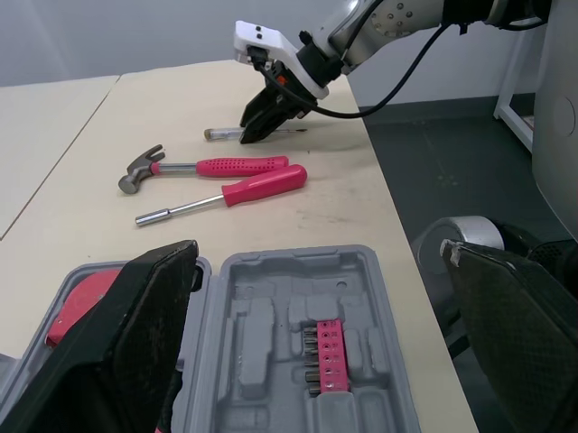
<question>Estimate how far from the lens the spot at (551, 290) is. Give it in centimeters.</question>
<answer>~6.8 cm</answer>
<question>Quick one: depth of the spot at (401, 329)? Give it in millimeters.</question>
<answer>~243 mm</answer>
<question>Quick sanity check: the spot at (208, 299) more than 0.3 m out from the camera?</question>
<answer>No</answer>
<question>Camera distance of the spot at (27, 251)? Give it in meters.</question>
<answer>~0.337 m</answer>
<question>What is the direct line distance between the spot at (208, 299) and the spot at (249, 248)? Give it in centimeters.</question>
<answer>~6.8 cm</answer>
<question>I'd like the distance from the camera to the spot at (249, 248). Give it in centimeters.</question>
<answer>~31.1 cm</answer>
